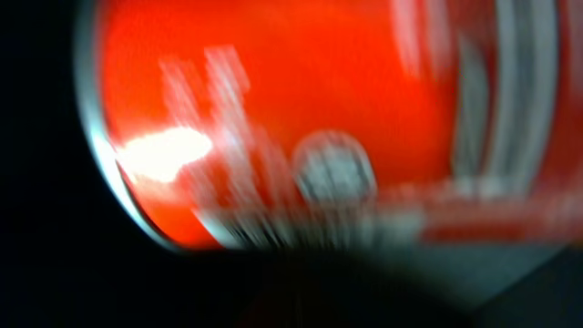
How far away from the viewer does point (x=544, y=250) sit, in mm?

128

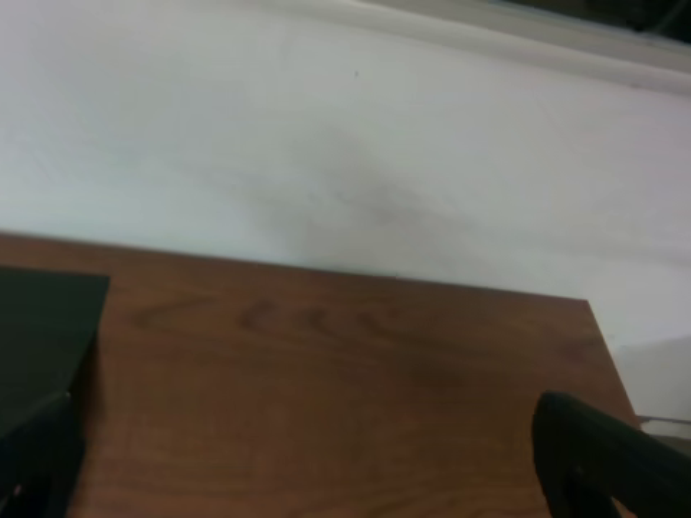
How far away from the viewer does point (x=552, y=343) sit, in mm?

736

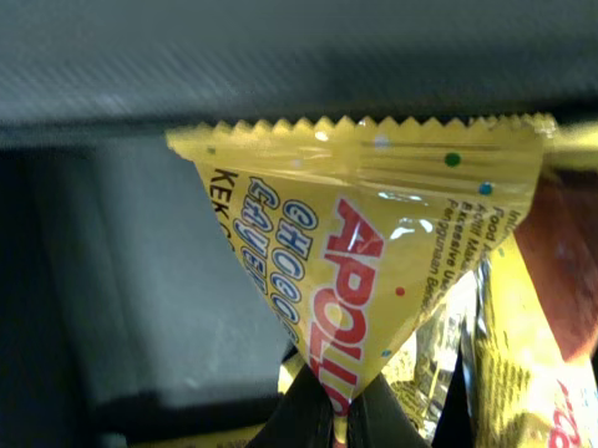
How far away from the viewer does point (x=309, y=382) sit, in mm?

73

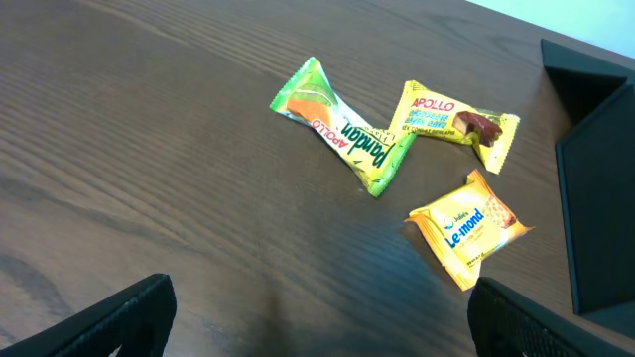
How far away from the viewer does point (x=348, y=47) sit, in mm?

372

